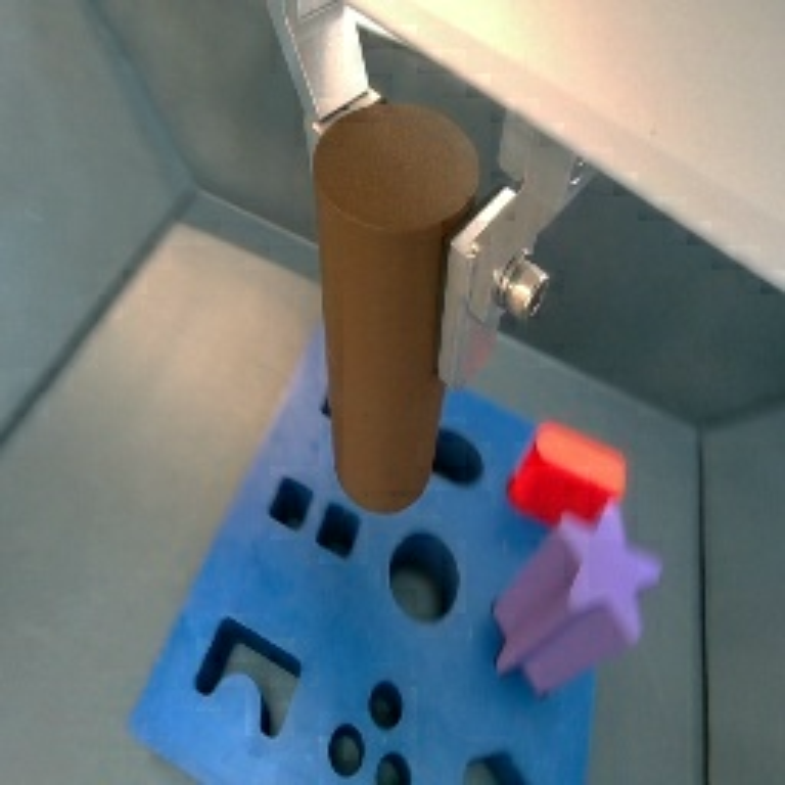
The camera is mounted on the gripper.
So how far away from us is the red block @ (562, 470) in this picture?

27.4 cm

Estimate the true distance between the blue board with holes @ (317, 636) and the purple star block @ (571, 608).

14.3 cm

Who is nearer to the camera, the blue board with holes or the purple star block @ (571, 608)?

The purple star block

